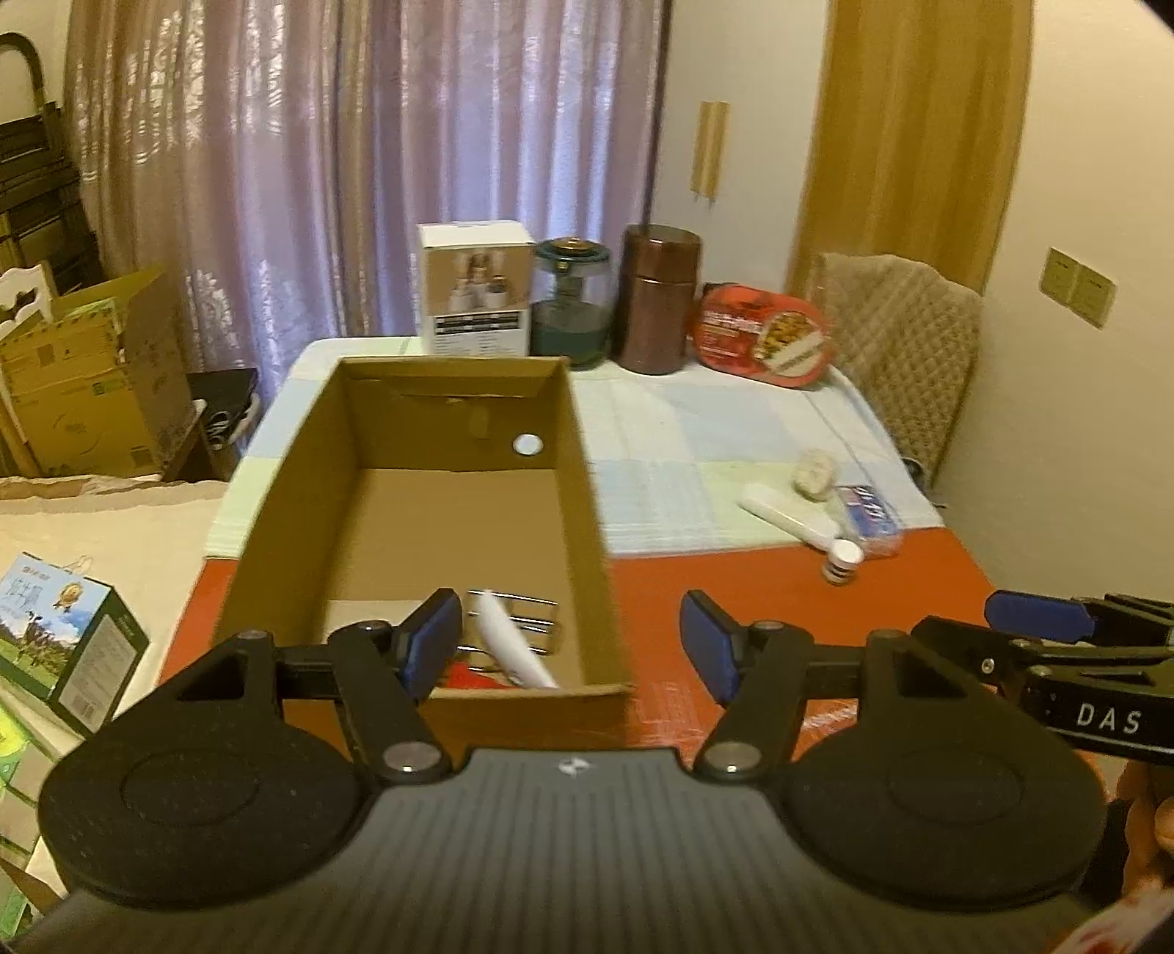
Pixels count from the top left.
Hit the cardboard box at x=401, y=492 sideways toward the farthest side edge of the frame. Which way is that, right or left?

right

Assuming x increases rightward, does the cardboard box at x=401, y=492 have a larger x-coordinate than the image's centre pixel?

no

